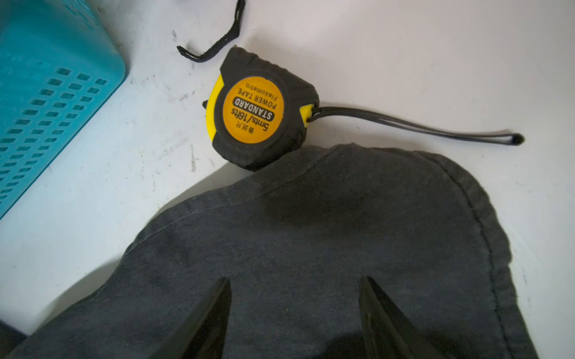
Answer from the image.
Input: Does the end effector need a leftward or rightward shift to align with the black tape measure?
Output: left
Input: Would you say the basket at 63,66 is less than 10 centimetres from the gripper's fingertips? Return a boolean.
Output: false
Input: How far forward of the tool tip is the black tape measure, along the tool axis? (Unit: cm)
Output: approx. 7.1 centimetres
Input: Which direction and how far sideways to align the fingertips with the dark cloth at 342,213? (Unit: cm)
Output: right: 3.8 centimetres
Input: How far forward, along the gripper's axis, is the dark cloth at 342,213 from the tips of the jaws? (Unit: cm)
Output: approx. 5.5 centimetres
Input: up or down in the picture so the gripper points at the black tape measure
Output: up
